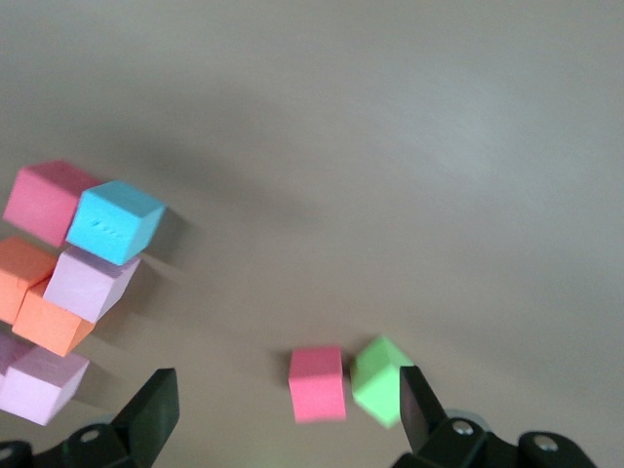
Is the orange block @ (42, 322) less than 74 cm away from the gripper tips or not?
Yes
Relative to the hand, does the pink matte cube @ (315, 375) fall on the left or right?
right
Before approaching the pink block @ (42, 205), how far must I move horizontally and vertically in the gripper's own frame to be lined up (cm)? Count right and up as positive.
(-25.5, 6.5)
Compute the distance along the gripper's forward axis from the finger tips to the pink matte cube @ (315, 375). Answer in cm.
24.8
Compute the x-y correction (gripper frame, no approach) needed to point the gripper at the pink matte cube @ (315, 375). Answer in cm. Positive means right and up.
(1.4, -12.8)
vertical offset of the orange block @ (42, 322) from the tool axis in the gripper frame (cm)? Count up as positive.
-6.2
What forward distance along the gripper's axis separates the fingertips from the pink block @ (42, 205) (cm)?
21.6
